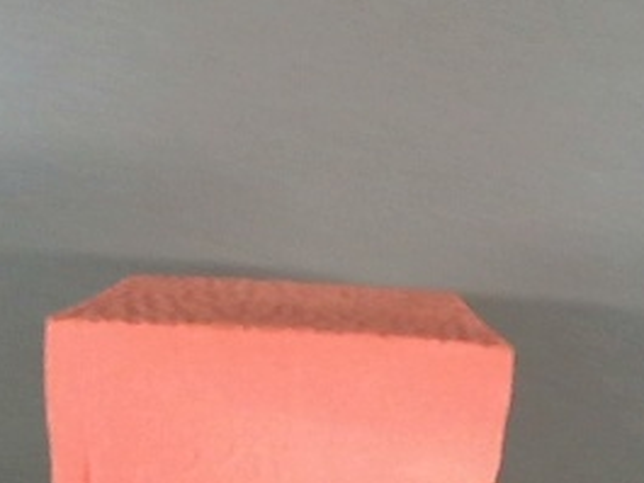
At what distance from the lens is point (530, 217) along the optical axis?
0.766ft

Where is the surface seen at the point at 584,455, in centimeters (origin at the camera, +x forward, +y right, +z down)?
(23.6, 6.6, 5.3)

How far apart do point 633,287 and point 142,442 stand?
0.150m

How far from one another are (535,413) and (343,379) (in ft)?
0.423

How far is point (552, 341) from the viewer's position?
235 millimetres

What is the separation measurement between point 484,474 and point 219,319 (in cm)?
4.0

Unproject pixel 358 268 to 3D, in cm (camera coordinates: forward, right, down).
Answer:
(23.8, 0.9, 0.7)

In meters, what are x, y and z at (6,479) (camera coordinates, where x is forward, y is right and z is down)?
(0.249, -0.082, 0.062)

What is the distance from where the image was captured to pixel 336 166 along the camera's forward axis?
0.237 metres

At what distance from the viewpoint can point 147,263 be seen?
9.54 inches

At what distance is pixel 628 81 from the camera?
0.229m

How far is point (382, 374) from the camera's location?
12.1cm

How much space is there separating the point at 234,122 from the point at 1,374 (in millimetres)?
90

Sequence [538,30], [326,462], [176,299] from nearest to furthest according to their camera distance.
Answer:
[326,462] → [176,299] → [538,30]

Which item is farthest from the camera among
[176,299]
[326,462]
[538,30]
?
[538,30]

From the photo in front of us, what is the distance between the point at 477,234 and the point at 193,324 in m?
0.126

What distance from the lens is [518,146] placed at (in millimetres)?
233

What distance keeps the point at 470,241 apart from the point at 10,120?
0.399ft

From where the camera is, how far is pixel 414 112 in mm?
234

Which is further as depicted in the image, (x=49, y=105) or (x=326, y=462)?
(x=49, y=105)

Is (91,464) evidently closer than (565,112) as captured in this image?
Yes

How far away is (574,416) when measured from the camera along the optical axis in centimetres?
23.6

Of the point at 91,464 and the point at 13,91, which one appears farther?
the point at 13,91
